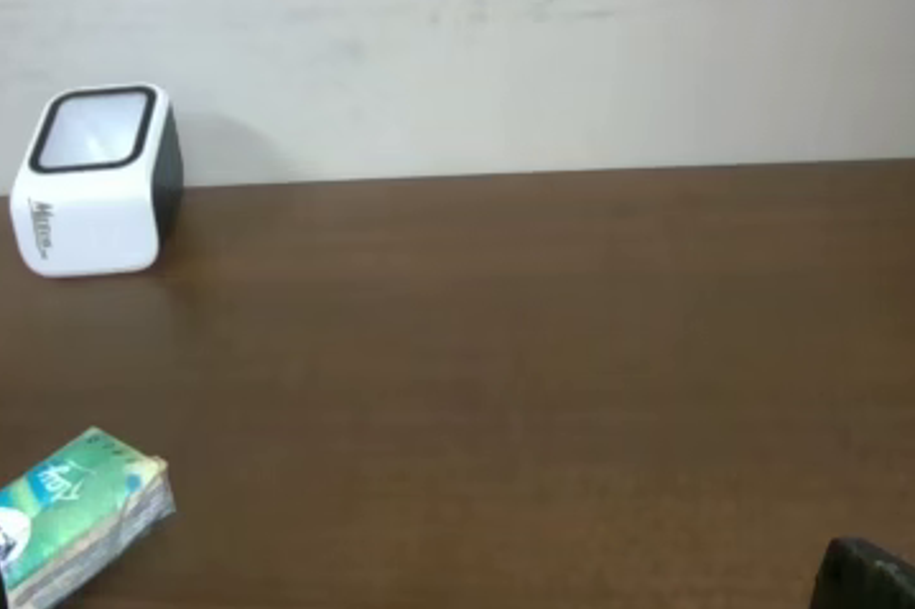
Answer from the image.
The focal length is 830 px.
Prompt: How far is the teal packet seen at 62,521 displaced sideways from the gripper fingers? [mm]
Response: 128 millimetres left

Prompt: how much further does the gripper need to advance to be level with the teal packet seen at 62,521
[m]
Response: 0.167 metres

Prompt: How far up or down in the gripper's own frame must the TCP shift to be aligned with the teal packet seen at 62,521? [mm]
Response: 139 millimetres down

